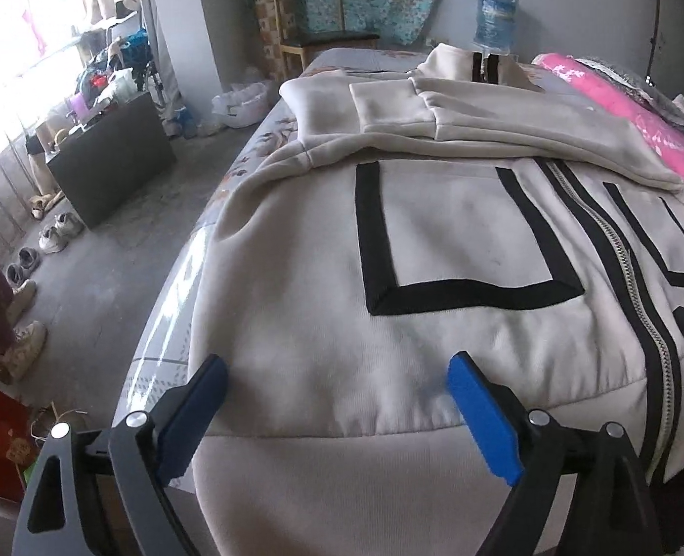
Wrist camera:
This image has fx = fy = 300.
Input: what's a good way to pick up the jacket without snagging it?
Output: pinch a fold of the soft fabric gently, keeping the gripper clear of the zipper teeth.
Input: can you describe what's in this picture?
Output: a light-coloured jacket with black trim and a zipper is spread out in front of two gripper jaws with blue pads, in a room with a concrete-looking floor, shoes and some clutter on the left.
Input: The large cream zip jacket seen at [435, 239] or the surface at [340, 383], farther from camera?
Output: large cream zip jacket seen at [435, 239]
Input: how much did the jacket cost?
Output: i can't tell the jacket's price from a photo.
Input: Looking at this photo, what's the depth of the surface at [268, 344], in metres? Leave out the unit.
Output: 0.122
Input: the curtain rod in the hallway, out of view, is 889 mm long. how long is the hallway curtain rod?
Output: 889 mm
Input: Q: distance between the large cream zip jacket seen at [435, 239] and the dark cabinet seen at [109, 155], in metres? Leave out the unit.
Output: 1.380
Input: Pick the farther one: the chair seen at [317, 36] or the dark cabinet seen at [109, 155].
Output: chair
